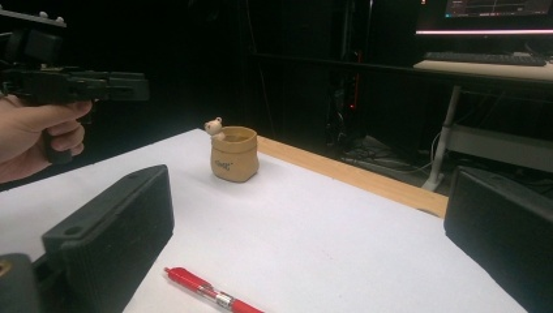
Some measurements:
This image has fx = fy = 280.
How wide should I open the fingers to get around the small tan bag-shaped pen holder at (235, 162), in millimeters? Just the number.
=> 75
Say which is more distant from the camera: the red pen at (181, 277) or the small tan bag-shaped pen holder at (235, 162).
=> small tan bag-shaped pen holder
